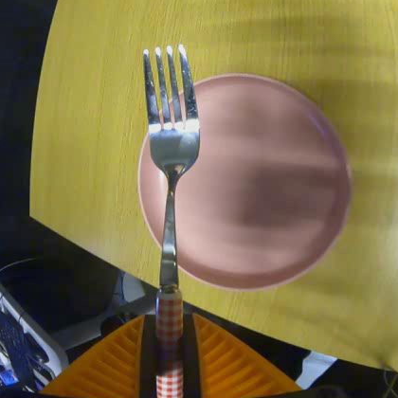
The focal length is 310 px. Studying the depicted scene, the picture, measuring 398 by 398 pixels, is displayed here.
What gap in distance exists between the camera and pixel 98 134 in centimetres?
39.4

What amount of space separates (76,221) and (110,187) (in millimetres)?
101

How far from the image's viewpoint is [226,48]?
0.924 feet

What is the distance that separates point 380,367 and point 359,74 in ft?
1.034

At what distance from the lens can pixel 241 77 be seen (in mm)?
254

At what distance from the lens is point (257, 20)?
0.257 m

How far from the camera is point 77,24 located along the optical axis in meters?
0.408

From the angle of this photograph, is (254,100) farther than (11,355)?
No

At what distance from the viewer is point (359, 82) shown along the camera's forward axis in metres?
0.218

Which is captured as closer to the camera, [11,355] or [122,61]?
[122,61]

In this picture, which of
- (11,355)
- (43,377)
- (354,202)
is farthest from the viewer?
(11,355)

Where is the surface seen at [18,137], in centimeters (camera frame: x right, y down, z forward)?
(-53.1, -21.0, 79.4)

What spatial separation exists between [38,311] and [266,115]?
1164mm

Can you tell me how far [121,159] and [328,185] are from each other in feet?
0.807

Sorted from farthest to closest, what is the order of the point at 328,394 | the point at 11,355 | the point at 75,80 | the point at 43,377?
the point at 11,355, the point at 43,377, the point at 75,80, the point at 328,394

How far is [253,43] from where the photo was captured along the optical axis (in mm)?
265

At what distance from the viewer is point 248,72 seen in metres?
0.273

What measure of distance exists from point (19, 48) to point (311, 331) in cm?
100.2

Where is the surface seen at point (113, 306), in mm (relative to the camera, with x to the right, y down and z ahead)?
(-370, 552, 1272)

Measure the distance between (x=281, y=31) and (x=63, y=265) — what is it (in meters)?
1.093

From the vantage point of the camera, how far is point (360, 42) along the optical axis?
20.9 cm

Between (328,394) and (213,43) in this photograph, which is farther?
(213,43)

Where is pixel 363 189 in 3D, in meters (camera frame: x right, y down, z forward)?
(0.136, -0.009, 0.232)
